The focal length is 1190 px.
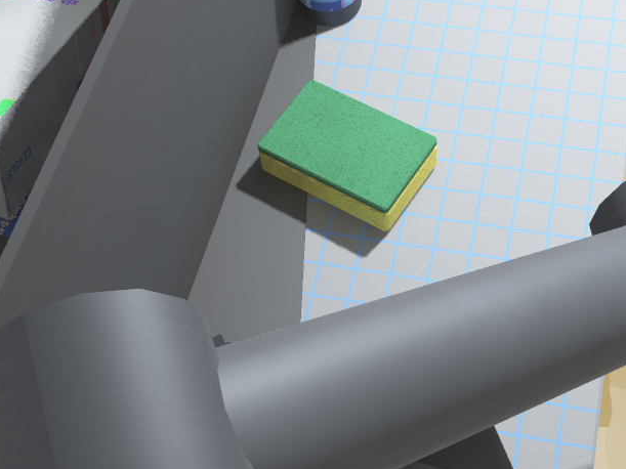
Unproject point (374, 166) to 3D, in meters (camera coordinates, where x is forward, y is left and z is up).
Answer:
(0.724, -0.037, 0.042)

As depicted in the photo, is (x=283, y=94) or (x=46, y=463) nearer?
(x=46, y=463)

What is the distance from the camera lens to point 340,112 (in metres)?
0.75

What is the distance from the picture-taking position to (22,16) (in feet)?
2.45

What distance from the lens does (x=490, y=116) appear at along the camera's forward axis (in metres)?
0.77

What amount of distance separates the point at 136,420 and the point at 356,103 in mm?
480

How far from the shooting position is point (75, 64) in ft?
2.43

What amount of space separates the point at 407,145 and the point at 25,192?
23.2cm

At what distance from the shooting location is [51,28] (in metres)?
0.73

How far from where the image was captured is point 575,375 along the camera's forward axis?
436 mm

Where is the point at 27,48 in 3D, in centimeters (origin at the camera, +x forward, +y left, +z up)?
(71.7, 17.2, 11.2)

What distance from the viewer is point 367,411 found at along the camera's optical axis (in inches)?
13.79

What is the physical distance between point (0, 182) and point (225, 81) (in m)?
0.14

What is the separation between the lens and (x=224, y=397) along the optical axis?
32.1 centimetres

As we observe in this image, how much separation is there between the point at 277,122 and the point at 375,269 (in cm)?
11.4
